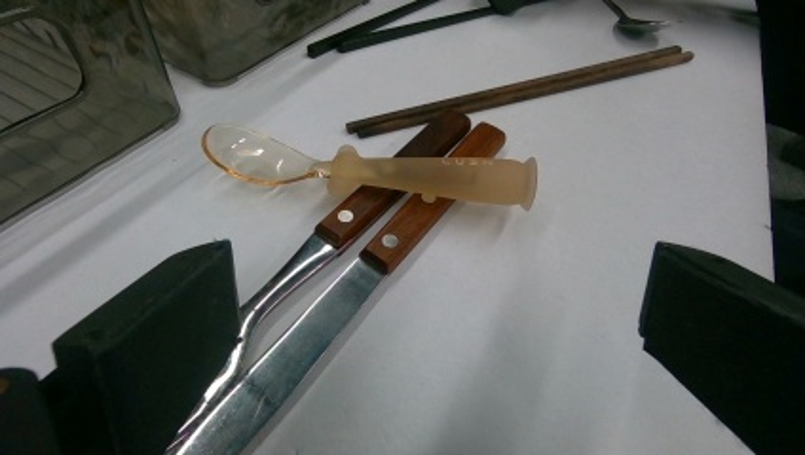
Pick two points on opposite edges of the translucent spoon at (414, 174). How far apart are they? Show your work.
Actual size ≈ 12.5 cm
Edges: (206, 152), (535, 188)
Size in the image = √((535 - 206)² + (188 - 152)²) = 331 px
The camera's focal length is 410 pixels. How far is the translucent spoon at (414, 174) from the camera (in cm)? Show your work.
Distance from the camera = focal length × actual size / size in the image = 410 × 12.5 / 331 = 15.5 cm
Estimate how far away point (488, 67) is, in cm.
25.4
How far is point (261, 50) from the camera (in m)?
0.223
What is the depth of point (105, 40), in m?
0.150
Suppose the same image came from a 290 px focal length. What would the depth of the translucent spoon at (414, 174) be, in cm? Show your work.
Distance from the camera = focal length × actual size / size in the image = 290 × 12.5 / 331 = 11.0 cm
